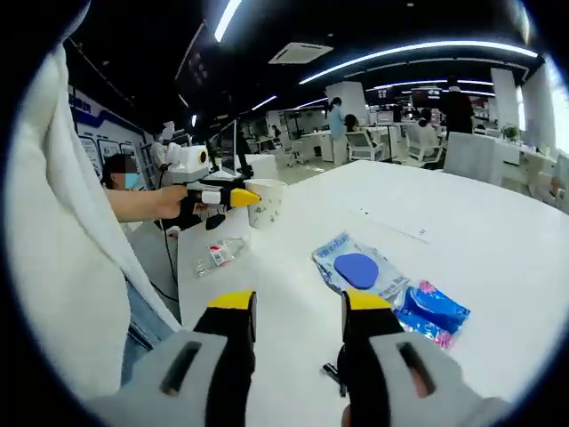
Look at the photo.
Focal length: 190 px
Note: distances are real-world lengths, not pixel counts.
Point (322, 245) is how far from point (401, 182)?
I'd say 51.3 centimeters.
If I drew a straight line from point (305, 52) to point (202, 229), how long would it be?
They're about 348.3 centimeters apart.
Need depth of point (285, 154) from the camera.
It's about 497.3 centimeters away.
